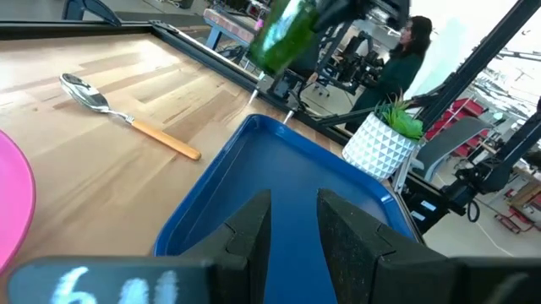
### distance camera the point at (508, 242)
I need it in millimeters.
The depth is 3604 millimeters.

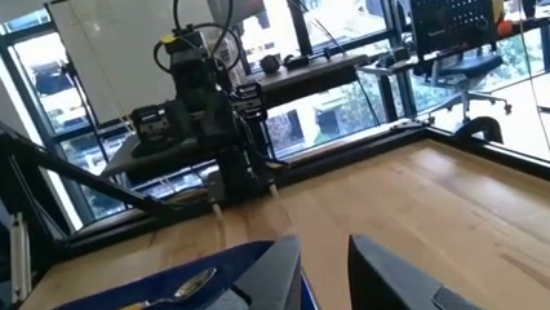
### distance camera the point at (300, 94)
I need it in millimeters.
The depth is 1178 millimeters.

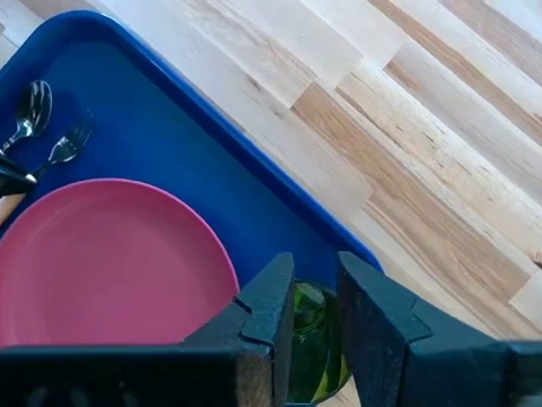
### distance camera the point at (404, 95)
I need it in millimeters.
The depth is 360 millimeters.

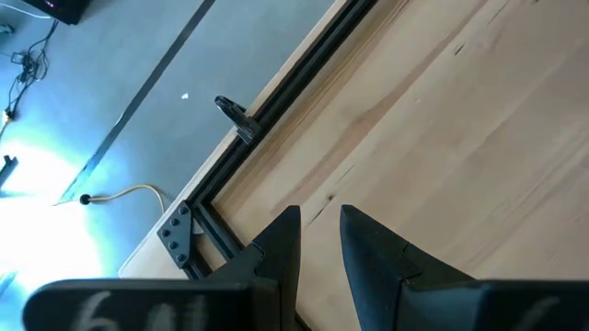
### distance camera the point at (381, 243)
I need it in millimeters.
The depth is 75 millimeters.

